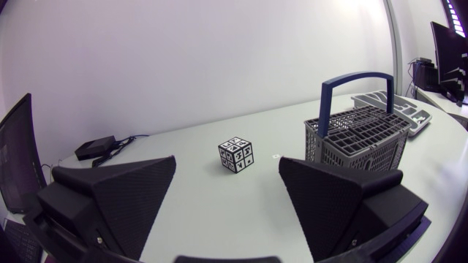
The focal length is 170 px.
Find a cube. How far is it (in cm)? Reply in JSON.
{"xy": [237, 155], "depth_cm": 37.9}
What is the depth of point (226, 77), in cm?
73.0
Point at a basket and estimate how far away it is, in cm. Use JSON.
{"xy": [359, 142], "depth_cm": 19.1}
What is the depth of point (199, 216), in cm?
27.7
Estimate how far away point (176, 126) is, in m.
0.779
